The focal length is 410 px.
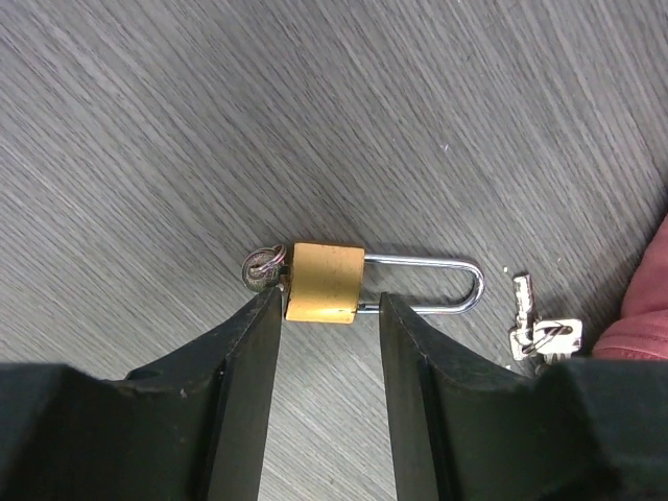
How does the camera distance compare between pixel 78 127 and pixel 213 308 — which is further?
pixel 213 308

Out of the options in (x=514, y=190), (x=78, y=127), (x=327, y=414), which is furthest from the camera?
(x=327, y=414)

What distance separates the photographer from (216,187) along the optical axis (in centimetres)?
14.3

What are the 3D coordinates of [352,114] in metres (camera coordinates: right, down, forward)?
(0.006, -0.047, 0.140)

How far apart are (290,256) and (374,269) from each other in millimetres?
33

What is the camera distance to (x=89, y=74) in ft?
0.42

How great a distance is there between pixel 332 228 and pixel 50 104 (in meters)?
0.10

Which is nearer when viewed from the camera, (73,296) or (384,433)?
(73,296)

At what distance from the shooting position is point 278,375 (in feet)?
0.56

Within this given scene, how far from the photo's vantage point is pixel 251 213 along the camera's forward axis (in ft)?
0.48

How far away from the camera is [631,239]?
168 millimetres

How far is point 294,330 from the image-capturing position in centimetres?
16.5

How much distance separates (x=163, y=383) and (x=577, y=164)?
160 mm

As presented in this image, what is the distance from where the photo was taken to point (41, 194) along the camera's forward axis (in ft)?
0.45

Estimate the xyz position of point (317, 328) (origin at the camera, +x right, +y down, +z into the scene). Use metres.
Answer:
(-0.007, 0.031, 0.166)

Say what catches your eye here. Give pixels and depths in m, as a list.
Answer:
- grey counter [438,126]: 0.144 m
- long steel shackle [427,284]: 0.165 m
- key [260,268]: 0.153 m

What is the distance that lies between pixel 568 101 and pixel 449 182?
0.167ft

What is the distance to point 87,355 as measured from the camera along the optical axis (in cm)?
15.9
